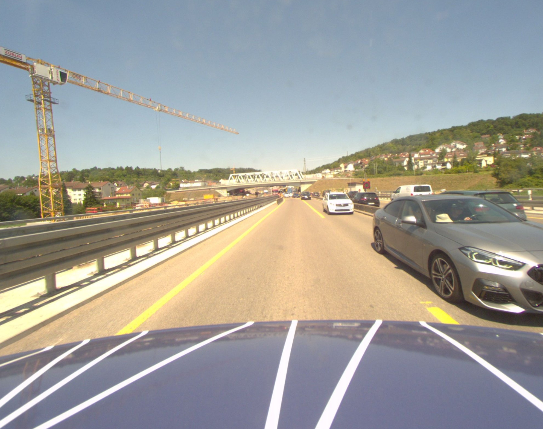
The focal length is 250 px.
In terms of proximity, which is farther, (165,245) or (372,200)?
(372,200)

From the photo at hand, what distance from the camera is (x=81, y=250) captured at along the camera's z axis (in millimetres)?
4652

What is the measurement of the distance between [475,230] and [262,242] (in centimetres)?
611

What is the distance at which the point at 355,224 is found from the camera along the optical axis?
11.9 m

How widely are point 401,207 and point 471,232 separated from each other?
4.81ft

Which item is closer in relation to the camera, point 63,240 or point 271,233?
point 63,240

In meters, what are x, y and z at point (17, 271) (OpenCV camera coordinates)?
(-3.29, 0.73, 3.69)

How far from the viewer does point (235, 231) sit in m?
11.5

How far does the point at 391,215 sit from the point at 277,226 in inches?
286

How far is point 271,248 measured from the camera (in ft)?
25.3

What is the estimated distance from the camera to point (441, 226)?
438 centimetres

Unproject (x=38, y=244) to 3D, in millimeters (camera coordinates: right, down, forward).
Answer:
(-3436, 426, 4127)

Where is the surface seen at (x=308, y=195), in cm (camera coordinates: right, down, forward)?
(801, -399, 5145)

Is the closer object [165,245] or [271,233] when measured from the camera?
[165,245]

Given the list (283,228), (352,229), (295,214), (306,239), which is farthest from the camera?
(295,214)

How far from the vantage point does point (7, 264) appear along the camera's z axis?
3.64 metres

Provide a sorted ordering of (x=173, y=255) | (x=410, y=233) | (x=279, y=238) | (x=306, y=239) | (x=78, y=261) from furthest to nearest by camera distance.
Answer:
(x=279, y=238) > (x=306, y=239) > (x=173, y=255) > (x=78, y=261) > (x=410, y=233)

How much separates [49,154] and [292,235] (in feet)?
181

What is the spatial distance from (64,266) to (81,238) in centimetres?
49

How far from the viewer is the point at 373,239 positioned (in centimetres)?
617

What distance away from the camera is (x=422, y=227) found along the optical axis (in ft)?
14.5

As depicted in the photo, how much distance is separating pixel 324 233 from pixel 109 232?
700cm

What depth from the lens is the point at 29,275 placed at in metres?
3.80
